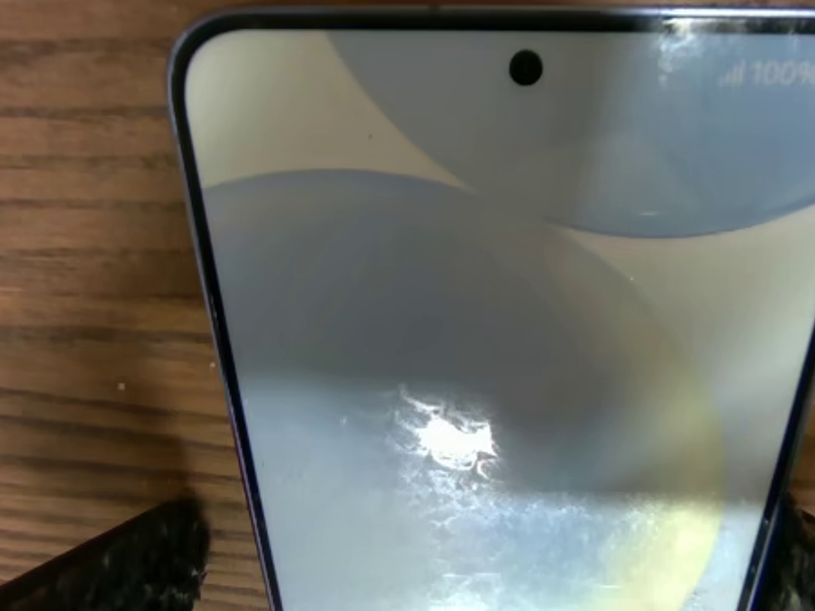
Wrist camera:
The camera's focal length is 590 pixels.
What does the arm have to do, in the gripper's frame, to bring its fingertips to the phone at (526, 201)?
6 mm to the right, 56 mm up, 5 mm back
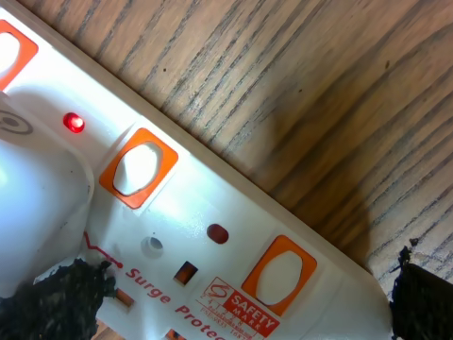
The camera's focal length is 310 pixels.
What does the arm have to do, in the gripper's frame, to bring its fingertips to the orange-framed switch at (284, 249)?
11 mm to the right, 8 mm up, 5 mm forward
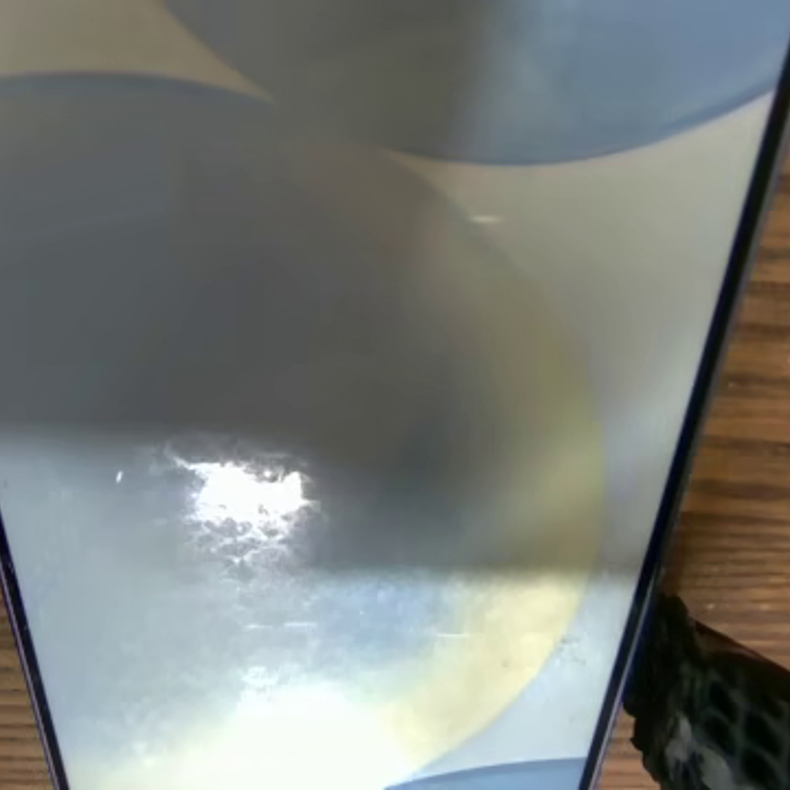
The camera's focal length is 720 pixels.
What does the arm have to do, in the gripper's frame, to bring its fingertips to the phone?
3 mm to the right, 56 mm up, 4 mm back
